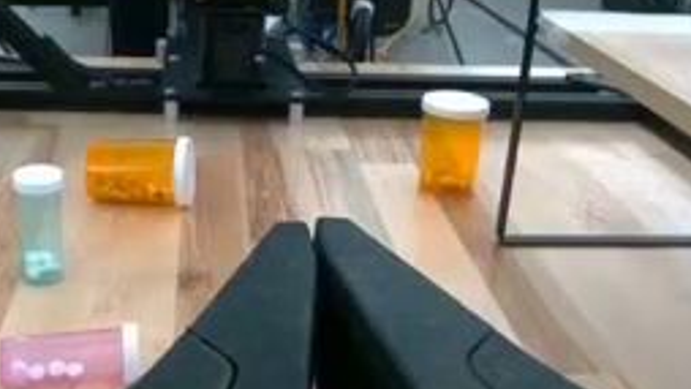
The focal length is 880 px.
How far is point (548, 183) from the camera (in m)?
0.670
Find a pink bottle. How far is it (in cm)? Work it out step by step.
Position in the image: (74, 357)
Edge pixels: (0, 367), (141, 353)
Size in pixels = √((141 − 0)² + (367 − 353)²) = 142 px
Actual size ≈ 6.8 cm
Depth = focal length × actual size / size in pixels = 880 × 6.8 / 142 = 42.1 cm
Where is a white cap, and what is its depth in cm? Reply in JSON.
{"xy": [463, 112], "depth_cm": 64.7}
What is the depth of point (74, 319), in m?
0.482
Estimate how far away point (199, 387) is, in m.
0.065
